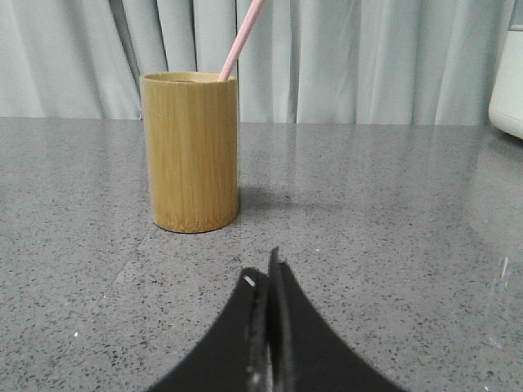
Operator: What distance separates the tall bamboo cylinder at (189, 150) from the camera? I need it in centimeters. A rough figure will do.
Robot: Depth: 33 cm.
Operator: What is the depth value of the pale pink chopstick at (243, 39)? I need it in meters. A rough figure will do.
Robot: It's 0.32 m away.
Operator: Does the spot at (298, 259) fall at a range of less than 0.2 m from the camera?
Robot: no
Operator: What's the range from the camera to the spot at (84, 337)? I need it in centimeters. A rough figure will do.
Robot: Estimated at 24 cm.
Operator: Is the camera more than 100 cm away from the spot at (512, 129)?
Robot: no
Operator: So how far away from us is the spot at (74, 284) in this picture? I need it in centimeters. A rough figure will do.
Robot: The depth is 29 cm.
